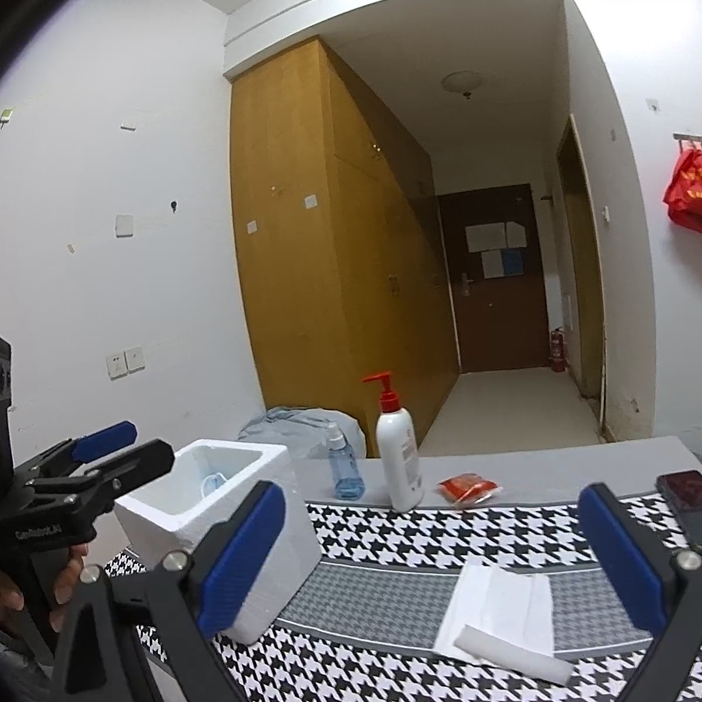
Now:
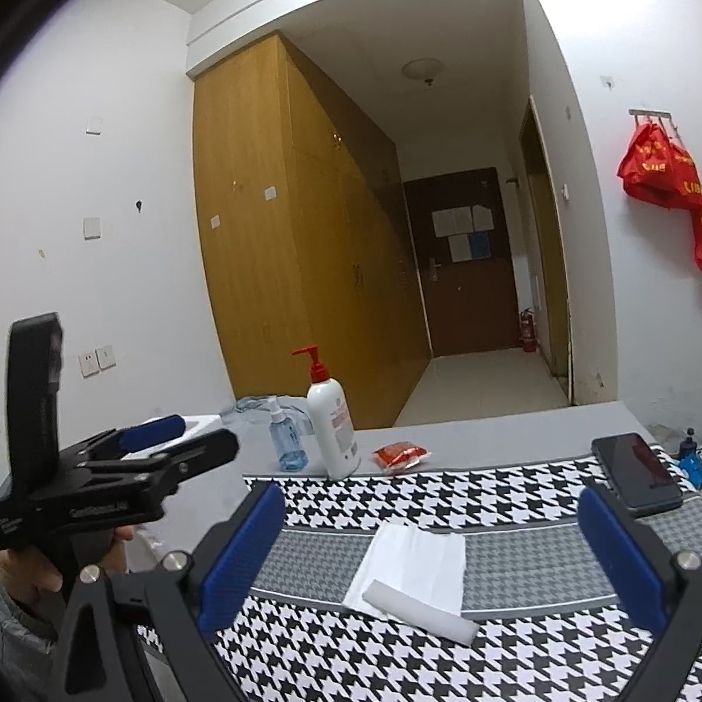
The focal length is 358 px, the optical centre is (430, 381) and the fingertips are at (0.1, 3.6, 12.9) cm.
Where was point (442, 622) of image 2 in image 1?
[537, 664]
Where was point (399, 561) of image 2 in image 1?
[487, 603]
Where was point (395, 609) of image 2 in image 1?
[489, 653]
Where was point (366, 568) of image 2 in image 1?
[453, 612]
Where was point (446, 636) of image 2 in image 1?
[542, 677]
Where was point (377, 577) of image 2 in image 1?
[467, 622]
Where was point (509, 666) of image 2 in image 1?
[603, 701]
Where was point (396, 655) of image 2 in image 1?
[493, 699]
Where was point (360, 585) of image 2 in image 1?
[449, 629]
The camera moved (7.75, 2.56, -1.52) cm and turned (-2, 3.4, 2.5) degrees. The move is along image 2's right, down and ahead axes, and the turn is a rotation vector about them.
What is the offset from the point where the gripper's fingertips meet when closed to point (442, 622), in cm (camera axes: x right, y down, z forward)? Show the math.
In image 1: (537, 664)
Lens distortion: too large to triangulate
Depth by eye ≈ 24.5 cm
Right of the camera ≈ 1.0 cm
Down from the camera ≈ 19.7 cm
Offset = (right, down, depth) − fingertips = (1.0, 19.7, 24.5) − (0.1, 3.6, 12.9) = (0.9, 16.1, 11.6) cm
Between the fingers? no
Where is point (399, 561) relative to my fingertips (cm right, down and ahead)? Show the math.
In image 1: (487, 603)
Lens distortion: too large to triangulate
Depth by eye ≈ 32.3 cm
Right of the camera ≈ -3.1 cm
Down from the camera ≈ 17.8 cm
Offset = (right, down, depth) − fingertips = (-3.1, 17.8, 32.3) − (0.1, 3.6, 12.9) = (-3.2, 14.2, 19.4) cm
Between the fingers? no
